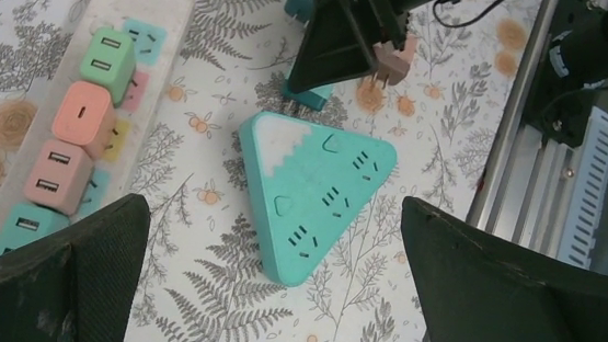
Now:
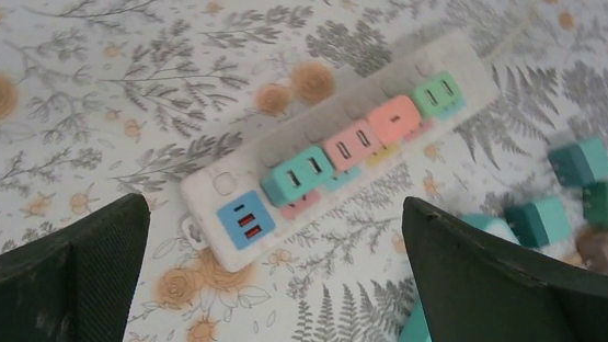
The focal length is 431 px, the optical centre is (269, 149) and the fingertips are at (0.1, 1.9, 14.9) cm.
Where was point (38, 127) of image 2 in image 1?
out of view
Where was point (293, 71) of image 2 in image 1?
out of view
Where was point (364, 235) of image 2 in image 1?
[169, 216]
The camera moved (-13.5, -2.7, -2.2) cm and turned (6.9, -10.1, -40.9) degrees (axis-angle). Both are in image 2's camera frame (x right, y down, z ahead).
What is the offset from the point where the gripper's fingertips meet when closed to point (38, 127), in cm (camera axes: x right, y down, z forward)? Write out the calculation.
In image 1: out of view, so can't triangulate
Estimated depth ≈ 32.8 cm
Right of the camera ≈ -17.8 cm
Down from the camera ≈ -1.7 cm
Offset = (right, down, depth) - fingertips = (-17.8, -1.7, 32.8) - (0.1, 1.9, 14.9) = (-17.9, -3.6, 17.9) cm
Between the fingers? no
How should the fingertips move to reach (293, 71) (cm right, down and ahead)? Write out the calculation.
In image 1: out of view, so can't triangulate
Estimated depth ≈ 38.8 cm
Right of the camera = (x - centre x) * depth / focal length = (293 - 269) * 38.8 / 431 = 2.2 cm
Down from the camera = (y - centre y) * depth / focal length = (71 - 149) * 38.8 / 431 = -7.0 cm
Offset = (right, down, depth) - fingertips = (2.2, -7.0, 38.8) - (0.1, 1.9, 14.9) = (2.1, -8.9, 23.9) cm
Between the fingers? no
